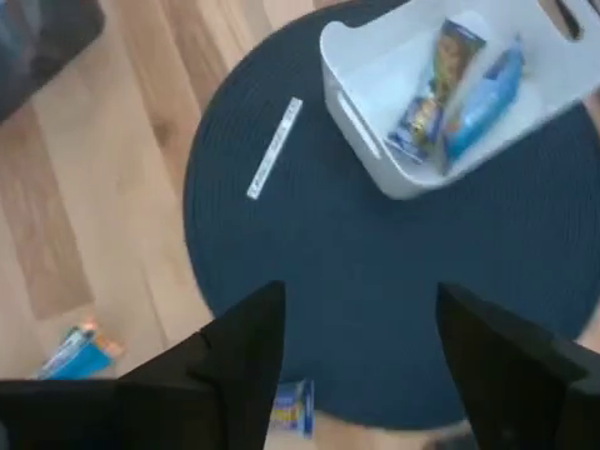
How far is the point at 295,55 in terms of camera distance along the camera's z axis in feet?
1.22

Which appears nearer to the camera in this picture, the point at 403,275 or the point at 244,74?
the point at 403,275

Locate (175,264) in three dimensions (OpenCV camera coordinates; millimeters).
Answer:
(-102, 32, 340)

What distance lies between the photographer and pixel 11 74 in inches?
13.27

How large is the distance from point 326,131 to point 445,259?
0.497 ft

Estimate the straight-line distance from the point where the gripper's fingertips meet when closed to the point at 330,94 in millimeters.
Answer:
243

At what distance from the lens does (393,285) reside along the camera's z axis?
1.108 feet

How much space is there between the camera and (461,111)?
0.34 metres

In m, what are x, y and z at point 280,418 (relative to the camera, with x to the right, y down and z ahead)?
(-0.014, 0.145, 0.304)

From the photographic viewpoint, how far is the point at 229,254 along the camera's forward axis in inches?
13.43

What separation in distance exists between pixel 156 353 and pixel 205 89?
22.7 cm

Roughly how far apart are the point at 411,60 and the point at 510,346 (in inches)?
13.53

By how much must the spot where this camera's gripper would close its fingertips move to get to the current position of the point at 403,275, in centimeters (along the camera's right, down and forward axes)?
(7.1, 2.3, 23.1)

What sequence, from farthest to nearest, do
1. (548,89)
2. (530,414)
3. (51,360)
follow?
(548,89)
(51,360)
(530,414)

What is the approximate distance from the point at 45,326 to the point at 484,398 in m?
0.35

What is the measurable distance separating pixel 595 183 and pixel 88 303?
45.2cm

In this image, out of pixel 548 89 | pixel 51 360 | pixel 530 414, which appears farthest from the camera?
pixel 548 89

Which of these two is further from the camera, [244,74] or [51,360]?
[244,74]

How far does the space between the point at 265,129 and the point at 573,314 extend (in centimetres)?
31.2

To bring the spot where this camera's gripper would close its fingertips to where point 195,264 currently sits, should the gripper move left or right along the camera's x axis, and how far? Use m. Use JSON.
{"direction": "left", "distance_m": 0.102}

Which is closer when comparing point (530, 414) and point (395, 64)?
point (530, 414)

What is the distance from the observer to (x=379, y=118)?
354 millimetres

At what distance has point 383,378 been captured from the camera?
1.068 ft

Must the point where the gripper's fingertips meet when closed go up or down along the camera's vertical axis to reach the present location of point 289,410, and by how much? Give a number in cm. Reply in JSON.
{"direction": "down", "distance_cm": 12.0}

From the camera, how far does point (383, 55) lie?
1.156 feet

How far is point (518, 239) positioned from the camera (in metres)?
0.34

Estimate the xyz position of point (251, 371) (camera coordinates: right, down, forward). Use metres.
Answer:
(-0.009, 0.027, 0.075)
